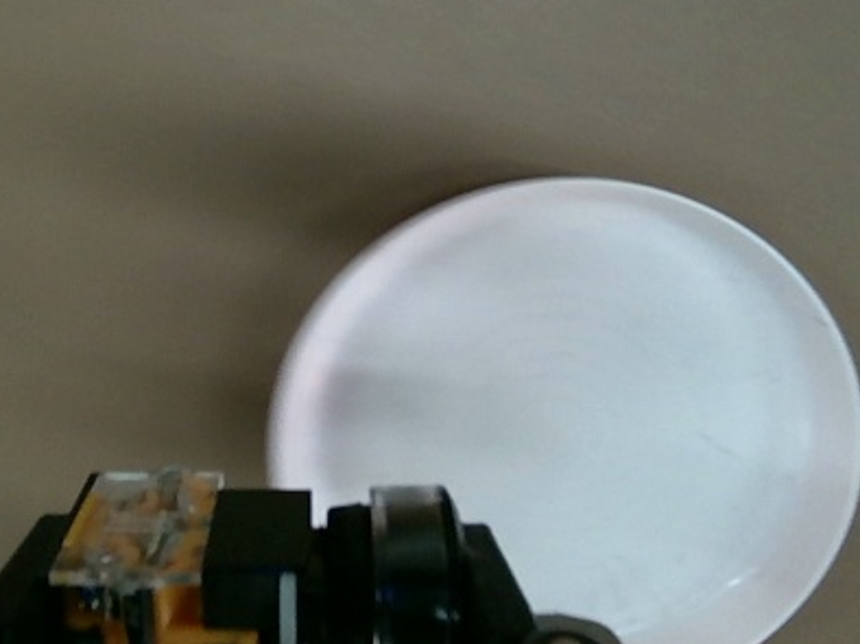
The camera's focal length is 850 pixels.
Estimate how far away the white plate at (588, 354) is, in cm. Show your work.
Physical span ≈ 17.8 cm
Edges: (339, 277), (847, 521)
Span in pixels = sqrt((847 - 339)^2 + (521 - 277)^2) = 564 px
Depth = focal length * physical span / span in pixels = 850 * 17.8 / 564 = 26.8 cm
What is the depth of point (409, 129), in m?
0.268
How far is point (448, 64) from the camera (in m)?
0.262
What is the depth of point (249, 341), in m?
0.287
